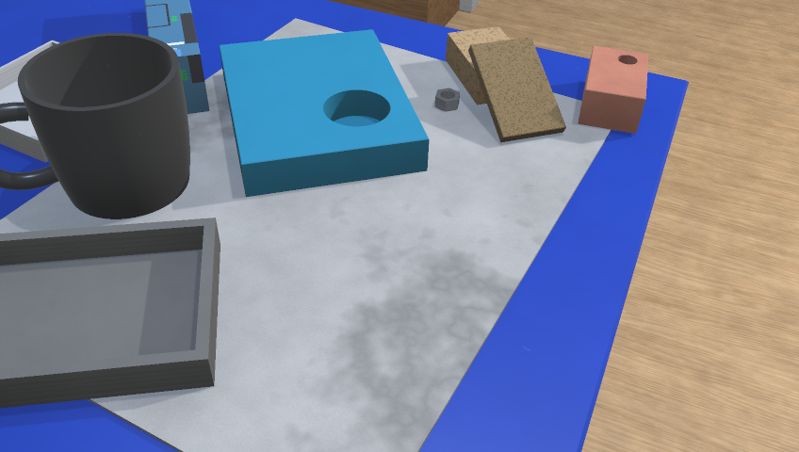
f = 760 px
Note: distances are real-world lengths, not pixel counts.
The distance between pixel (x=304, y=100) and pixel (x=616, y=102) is 20.6 centimetres.
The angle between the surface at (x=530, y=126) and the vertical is 64°.
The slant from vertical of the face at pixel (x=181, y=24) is 90°.
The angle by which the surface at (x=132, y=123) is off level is 89°.
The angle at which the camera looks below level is 42°.
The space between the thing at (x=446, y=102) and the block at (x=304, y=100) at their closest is 2.6 centimetres.
